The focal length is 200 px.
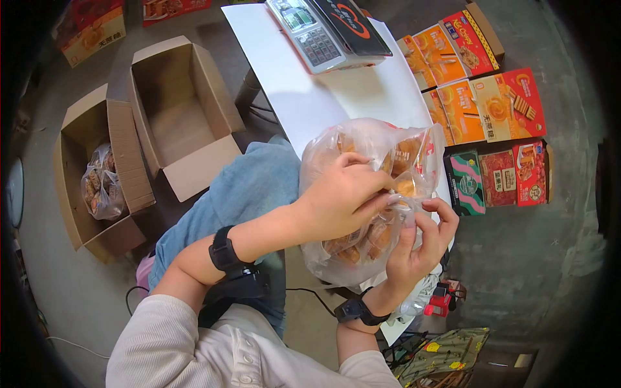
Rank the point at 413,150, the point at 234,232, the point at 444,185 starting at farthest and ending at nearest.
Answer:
the point at 444,185, the point at 413,150, the point at 234,232

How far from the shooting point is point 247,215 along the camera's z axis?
0.934 feet

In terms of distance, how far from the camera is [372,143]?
275 mm

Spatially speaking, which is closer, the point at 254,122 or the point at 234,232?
the point at 234,232

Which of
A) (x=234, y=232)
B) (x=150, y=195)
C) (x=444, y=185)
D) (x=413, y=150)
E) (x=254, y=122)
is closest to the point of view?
(x=234, y=232)

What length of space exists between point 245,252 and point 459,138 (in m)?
1.37

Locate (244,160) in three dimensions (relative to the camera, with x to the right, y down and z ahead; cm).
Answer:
(-9.9, -4.5, 29.3)

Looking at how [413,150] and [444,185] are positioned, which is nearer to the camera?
[413,150]

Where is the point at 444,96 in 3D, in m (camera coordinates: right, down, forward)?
(0.854, -0.587, 0.939)

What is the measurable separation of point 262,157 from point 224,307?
0.885 feet

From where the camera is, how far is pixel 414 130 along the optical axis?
29.7 cm

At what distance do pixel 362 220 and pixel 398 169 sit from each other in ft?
0.59

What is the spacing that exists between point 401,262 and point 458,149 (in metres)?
1.28

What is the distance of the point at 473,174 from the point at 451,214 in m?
1.32

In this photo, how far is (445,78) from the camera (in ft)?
3.01

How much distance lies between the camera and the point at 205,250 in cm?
21.4

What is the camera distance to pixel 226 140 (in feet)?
1.85

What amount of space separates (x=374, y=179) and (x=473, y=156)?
1318 mm

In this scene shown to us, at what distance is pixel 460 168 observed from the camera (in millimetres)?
1082

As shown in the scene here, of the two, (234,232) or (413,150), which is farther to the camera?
(413,150)

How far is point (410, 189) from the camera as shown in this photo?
0.960ft

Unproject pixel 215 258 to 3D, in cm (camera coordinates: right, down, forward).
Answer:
(-11.4, 8.5, 21.2)

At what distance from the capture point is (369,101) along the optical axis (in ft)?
1.97
